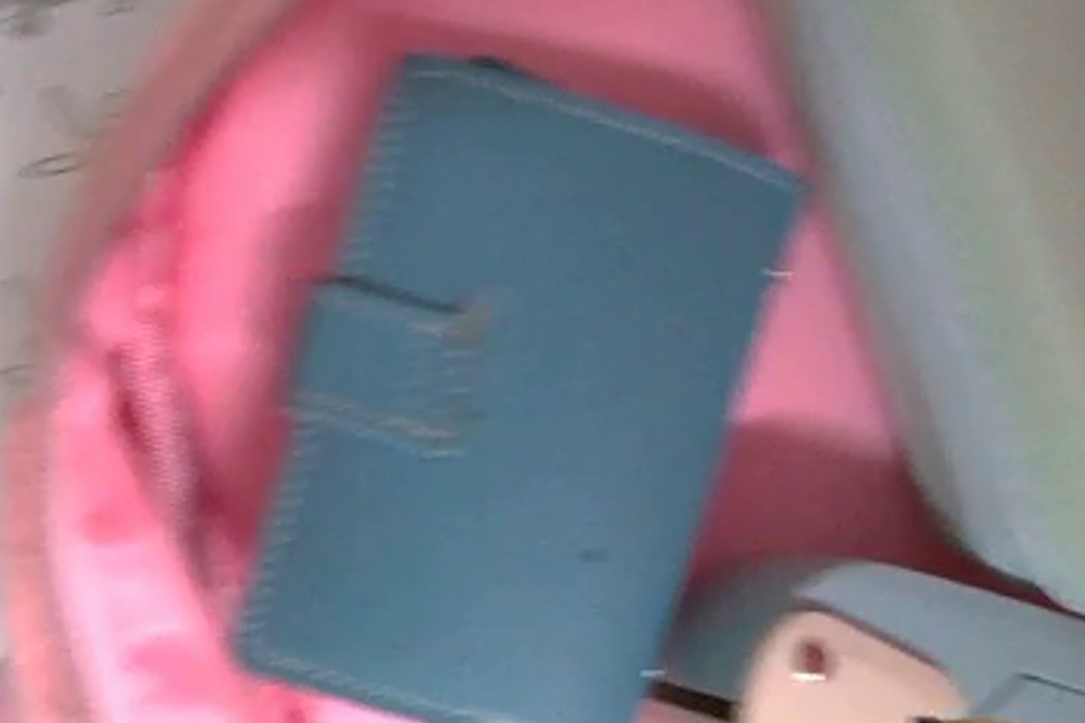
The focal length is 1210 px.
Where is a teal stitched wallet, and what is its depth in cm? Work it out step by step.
Position in the image: (530, 332)
Edge pixels: (413, 714), (600, 106)
Span in pixels = sqrt((600 - 413)^2 + (714 - 106)^2) = 636 px
Real span ≈ 10.3 cm
Distance from the camera = focal length * real span / span in pixels = 1210 * 10.3 / 636 = 19.6 cm
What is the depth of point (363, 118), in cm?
21.1
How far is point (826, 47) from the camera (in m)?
0.203
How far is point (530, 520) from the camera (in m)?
0.194
